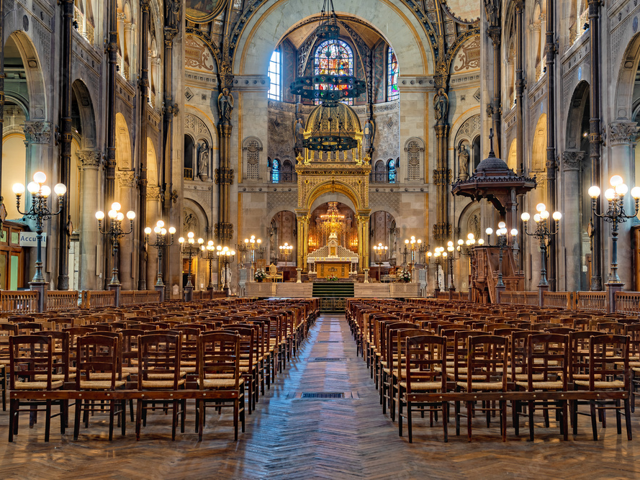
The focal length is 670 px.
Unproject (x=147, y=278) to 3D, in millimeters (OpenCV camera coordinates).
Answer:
(-9886, 2193, 38922)

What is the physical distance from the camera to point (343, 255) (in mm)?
51568

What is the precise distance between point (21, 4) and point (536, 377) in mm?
20238

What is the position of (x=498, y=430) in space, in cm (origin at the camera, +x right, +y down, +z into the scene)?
(213, 228, 801)

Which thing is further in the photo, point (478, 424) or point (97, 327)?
point (97, 327)

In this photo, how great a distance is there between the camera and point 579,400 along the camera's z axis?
7.86m

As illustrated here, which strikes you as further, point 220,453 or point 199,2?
point 199,2

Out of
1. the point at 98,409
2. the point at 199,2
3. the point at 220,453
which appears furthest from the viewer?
the point at 199,2

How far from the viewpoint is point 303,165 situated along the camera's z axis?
167 feet

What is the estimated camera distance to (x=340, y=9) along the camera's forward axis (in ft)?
182

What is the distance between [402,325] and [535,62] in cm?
3004

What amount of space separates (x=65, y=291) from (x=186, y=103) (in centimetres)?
3306

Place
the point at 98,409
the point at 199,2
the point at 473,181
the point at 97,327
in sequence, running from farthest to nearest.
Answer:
the point at 199,2, the point at 473,181, the point at 97,327, the point at 98,409

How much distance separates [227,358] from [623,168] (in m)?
20.9

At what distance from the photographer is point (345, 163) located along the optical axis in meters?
51.5

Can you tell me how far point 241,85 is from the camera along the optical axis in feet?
181

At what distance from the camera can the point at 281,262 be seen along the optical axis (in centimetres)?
5880

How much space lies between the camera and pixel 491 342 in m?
7.47

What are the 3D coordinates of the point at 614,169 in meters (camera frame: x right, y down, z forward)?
(10.95, -2.62, 24.85)

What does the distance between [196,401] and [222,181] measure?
4702cm

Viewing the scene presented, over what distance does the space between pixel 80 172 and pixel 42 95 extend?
6608 mm

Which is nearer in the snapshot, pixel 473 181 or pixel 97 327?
pixel 97 327

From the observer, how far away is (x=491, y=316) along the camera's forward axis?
43.4 feet
